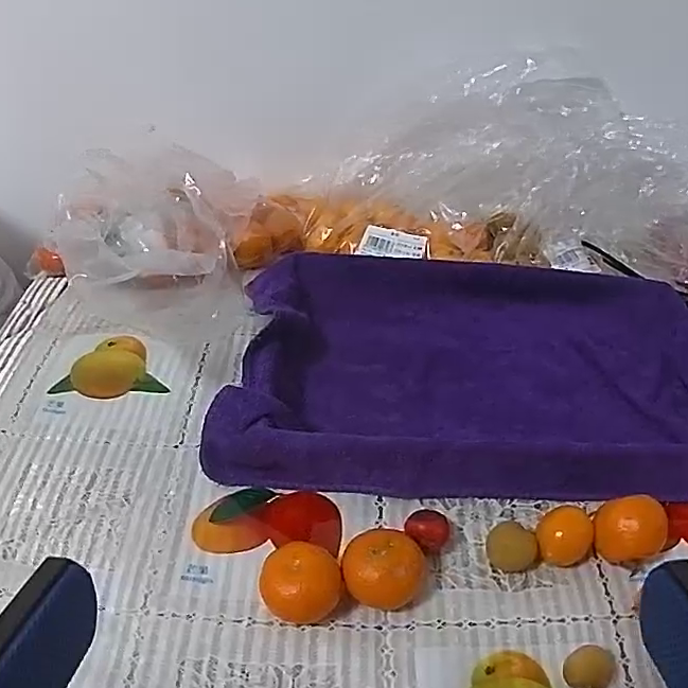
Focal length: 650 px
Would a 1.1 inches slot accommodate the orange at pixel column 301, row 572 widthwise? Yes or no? no
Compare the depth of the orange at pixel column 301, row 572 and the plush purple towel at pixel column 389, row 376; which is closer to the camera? the orange
